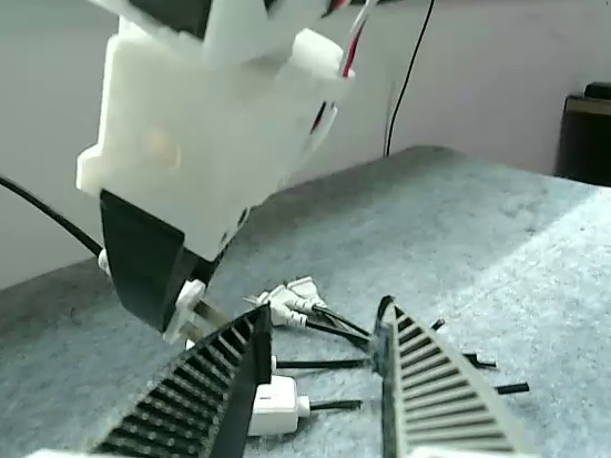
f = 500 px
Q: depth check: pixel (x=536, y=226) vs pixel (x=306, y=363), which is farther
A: pixel (x=536, y=226)
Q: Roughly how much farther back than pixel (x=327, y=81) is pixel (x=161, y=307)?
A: 3 centimeters
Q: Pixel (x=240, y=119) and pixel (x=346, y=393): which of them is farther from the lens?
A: pixel (x=346, y=393)
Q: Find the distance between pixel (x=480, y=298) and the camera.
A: 39 centimeters
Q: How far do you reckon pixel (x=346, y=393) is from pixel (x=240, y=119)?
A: 23 centimeters
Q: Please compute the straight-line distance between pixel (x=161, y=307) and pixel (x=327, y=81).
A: 8 centimeters
